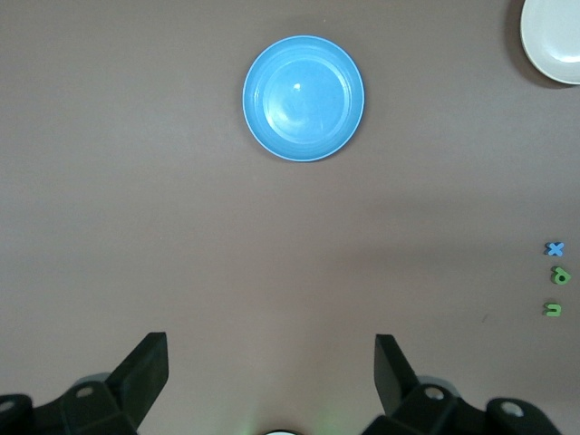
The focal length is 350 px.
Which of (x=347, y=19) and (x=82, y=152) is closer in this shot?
(x=347, y=19)

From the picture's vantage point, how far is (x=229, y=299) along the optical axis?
26.14 inches

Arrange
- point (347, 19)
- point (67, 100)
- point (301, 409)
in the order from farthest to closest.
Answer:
1. point (301, 409)
2. point (67, 100)
3. point (347, 19)

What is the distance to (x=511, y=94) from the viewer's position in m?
0.582

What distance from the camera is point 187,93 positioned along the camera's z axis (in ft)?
1.975

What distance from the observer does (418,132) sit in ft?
1.963

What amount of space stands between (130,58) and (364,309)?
608 mm

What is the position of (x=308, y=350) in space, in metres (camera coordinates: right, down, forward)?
(0.030, 0.248, 0.676)

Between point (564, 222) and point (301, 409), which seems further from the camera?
point (301, 409)

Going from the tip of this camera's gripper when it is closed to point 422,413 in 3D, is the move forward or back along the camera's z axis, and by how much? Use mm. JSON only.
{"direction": "back", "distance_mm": 69}

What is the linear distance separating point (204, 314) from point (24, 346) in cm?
37.6

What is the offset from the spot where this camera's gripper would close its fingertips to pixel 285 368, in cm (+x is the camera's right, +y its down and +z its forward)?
(-0.5, 22.5, 52.0)

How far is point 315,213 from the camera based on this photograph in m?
0.629

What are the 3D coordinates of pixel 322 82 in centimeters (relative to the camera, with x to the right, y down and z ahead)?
(4.9, -23.2, 58.4)

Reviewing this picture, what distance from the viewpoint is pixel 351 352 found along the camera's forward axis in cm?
67.3

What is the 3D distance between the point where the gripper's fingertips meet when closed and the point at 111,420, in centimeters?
8.7

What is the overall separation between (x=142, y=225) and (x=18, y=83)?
0.322 m

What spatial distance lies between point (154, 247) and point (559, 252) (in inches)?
28.86

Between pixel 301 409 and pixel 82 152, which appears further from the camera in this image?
pixel 301 409

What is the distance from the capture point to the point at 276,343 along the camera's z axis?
0.676m

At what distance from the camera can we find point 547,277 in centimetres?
63.4

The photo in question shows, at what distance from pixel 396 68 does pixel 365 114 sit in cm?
8.9

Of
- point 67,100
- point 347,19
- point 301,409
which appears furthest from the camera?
point 301,409

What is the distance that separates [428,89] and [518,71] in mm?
149

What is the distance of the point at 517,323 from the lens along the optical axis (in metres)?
0.651

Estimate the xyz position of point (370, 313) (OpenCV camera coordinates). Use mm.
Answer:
(145, 172, 658)

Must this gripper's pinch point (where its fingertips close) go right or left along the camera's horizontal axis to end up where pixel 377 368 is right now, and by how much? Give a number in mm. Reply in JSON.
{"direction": "right", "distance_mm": 45}
